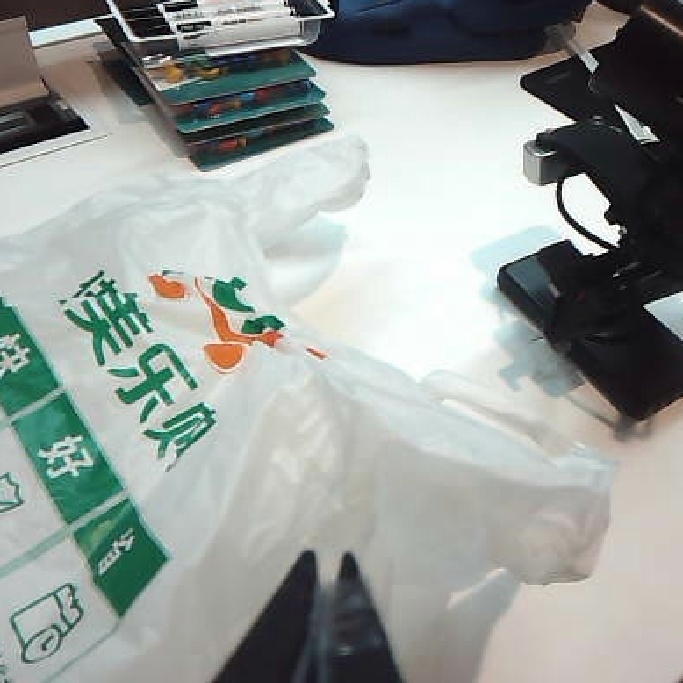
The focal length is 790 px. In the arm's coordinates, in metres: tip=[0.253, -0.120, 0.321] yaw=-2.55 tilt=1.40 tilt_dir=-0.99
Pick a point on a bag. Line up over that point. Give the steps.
Bag: pixel (178, 490)
Where the gripper would land: below the image
Gap right in the image ≈ -0.059 m
Gap up in the image ≈ 0.107 m
Image right, in the arm's axes = (cos(yaw), sin(yaw)) = (cos(-2.55), sin(-2.55)) = (-0.830, -0.558)
Image up, in the arm's axes = (-sin(yaw), cos(yaw)) = (0.558, -0.830)
Move = gap right · image right + gap up · image up = -0.059 · (-0.830, -0.558) + 0.107 · (0.558, -0.830) = (0.109, -0.056) m
Target = tip + move = (0.253, -0.120) + (0.109, -0.056) = (0.362, -0.176) m
Length of the move = √(0.109² + (-0.056)²) = 0.123 m
Lined up to begin with (within 0.02 m)? 0.123 ≥ 0.02, so no
